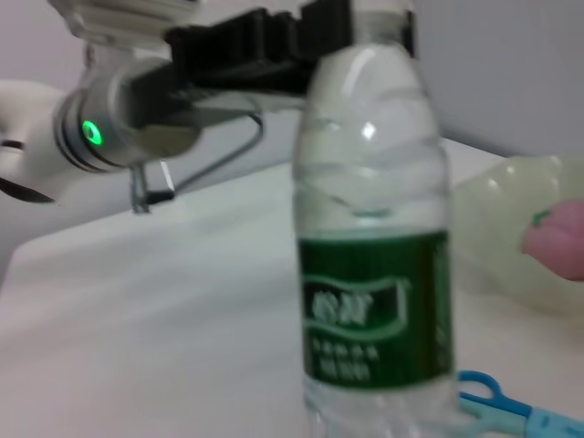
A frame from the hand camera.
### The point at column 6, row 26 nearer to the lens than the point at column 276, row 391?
no

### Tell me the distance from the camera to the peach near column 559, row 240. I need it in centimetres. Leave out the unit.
40.2

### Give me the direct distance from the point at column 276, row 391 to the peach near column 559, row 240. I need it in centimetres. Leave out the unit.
22.9

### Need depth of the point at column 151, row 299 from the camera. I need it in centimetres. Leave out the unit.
52.4

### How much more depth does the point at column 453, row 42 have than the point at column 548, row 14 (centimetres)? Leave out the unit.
17.9

